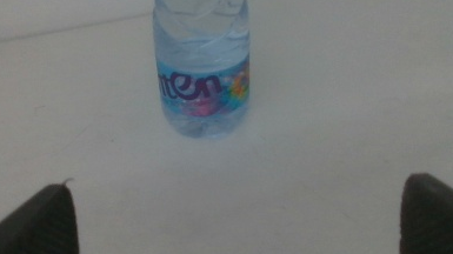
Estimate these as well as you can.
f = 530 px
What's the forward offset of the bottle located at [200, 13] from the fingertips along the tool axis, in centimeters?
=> 22.0 cm.
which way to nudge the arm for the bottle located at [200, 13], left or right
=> Left.
